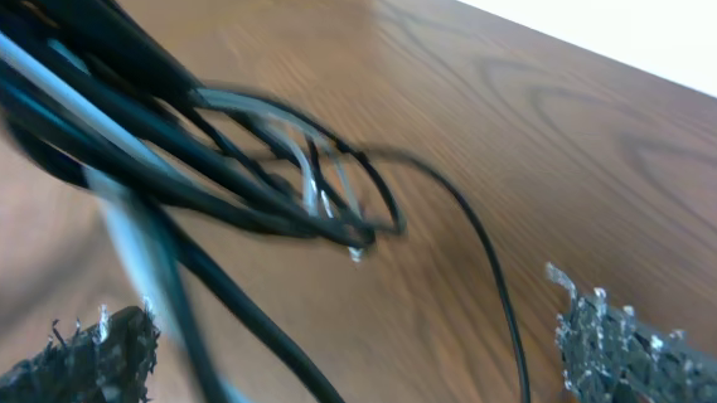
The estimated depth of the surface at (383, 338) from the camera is 28cm.
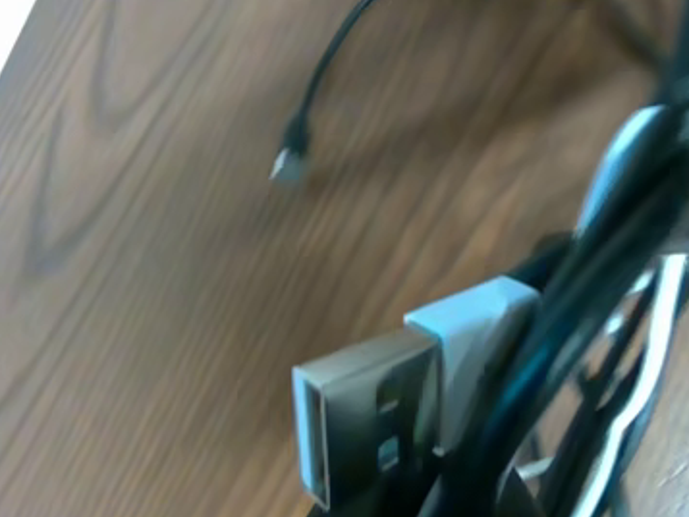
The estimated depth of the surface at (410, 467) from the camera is 8cm.
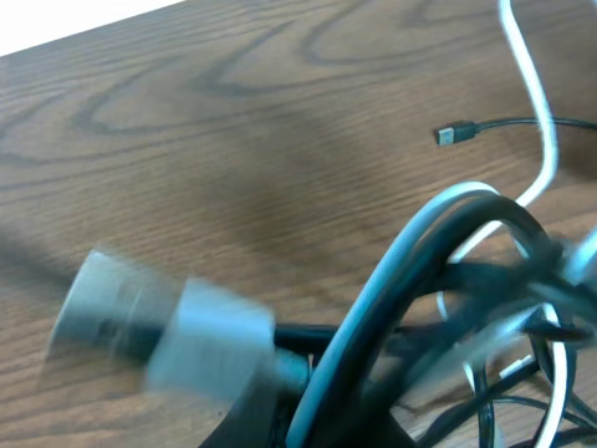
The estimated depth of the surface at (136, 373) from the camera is 28cm.
